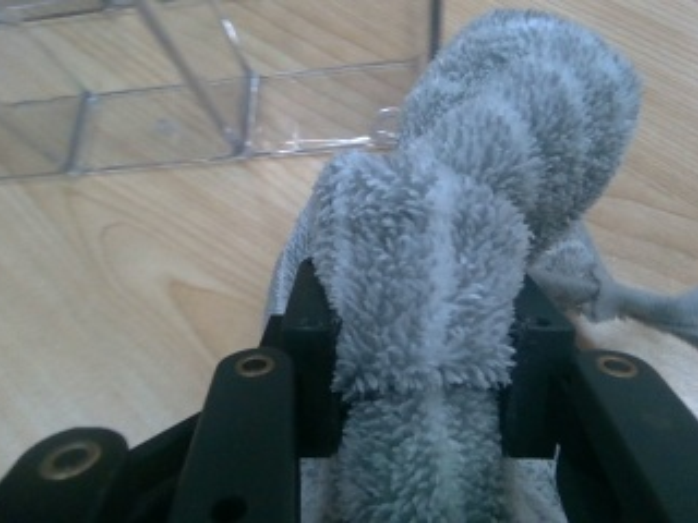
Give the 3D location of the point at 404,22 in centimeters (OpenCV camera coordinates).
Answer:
(2.6, -10.9, 21.4)

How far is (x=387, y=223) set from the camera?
0.08 metres

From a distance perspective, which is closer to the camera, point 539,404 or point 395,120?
point 539,404

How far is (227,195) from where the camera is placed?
19.6 cm

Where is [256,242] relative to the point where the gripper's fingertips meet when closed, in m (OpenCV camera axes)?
(-0.048, -0.014, 0.074)

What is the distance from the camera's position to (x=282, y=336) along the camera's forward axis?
0.08m

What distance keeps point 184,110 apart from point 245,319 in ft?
0.34

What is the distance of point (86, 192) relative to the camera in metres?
0.21

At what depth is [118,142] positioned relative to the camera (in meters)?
0.22

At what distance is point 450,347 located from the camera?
0.07 meters

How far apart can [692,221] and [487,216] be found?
128 mm

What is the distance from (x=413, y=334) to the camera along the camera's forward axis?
7.5 cm

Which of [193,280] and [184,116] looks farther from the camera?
[184,116]

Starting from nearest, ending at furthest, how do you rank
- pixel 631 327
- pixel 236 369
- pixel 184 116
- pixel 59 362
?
1. pixel 236 369
2. pixel 631 327
3. pixel 59 362
4. pixel 184 116

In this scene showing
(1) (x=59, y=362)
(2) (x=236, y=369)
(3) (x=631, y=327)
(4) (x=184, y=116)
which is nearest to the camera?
(2) (x=236, y=369)

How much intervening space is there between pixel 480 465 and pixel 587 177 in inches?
2.21

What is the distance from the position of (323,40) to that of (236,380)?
0.19 m

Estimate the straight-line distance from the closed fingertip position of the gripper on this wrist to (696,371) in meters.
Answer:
0.10

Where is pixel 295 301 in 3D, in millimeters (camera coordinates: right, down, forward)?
(-9, 7, 82)

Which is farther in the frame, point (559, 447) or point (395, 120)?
point (395, 120)

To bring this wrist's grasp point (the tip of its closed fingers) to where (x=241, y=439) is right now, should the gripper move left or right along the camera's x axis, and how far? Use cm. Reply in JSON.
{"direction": "left", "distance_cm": 2.5}

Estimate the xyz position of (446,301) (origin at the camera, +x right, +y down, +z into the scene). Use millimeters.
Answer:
(16, 6, 76)

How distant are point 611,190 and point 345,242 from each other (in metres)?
0.13

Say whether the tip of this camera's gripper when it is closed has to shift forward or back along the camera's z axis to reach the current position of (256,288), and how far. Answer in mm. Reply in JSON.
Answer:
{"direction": "forward", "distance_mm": 67}

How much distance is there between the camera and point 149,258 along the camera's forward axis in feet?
0.63

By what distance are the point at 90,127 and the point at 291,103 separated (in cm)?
9.5

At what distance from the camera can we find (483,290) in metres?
0.08
